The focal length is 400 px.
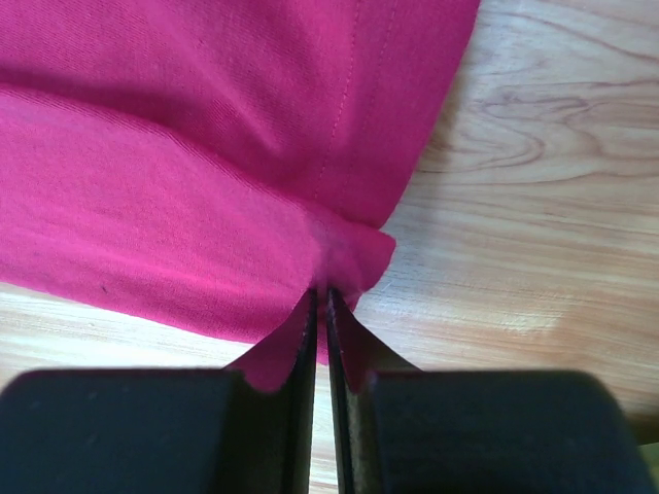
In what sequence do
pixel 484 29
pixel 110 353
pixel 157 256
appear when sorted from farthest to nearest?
pixel 110 353 → pixel 157 256 → pixel 484 29

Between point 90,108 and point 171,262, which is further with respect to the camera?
point 171,262

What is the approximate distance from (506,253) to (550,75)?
0.184ft

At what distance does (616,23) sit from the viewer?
0.08 meters

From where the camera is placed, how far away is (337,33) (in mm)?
88

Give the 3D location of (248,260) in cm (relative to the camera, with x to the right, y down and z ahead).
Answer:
(-2.7, 0.6, 14.1)

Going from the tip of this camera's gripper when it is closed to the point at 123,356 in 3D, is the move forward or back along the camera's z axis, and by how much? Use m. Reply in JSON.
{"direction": "forward", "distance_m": 0.062}

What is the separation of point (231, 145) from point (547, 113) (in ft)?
0.27

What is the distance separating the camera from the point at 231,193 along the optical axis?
0.398ft

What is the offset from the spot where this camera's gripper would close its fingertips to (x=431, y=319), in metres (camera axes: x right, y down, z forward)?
(0.042, 0.008, 0.005)

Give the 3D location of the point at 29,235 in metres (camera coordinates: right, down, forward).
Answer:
(-0.110, -0.004, 0.147)

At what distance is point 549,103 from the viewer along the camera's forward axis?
9.4 centimetres

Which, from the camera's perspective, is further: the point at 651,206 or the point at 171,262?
the point at 171,262

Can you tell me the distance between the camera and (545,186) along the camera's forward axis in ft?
0.36

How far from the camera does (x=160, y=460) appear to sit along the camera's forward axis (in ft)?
0.10

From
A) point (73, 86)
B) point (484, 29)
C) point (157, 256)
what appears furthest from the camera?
point (157, 256)

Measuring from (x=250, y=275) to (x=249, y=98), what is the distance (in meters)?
0.07

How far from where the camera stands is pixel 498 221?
0.389 feet

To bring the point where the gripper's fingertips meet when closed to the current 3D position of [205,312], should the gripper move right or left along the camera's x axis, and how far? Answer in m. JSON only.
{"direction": "left", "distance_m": 0.047}

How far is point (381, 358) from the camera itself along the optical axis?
84 millimetres

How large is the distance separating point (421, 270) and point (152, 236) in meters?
0.09

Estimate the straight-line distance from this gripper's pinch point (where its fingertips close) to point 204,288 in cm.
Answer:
4.6

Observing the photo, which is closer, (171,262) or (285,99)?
(285,99)

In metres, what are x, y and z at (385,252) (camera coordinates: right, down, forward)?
(0.020, 0.002, 0.129)

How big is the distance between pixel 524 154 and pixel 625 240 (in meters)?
0.04

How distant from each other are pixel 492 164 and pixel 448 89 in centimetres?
2.5

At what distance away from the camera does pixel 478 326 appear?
0.502ft
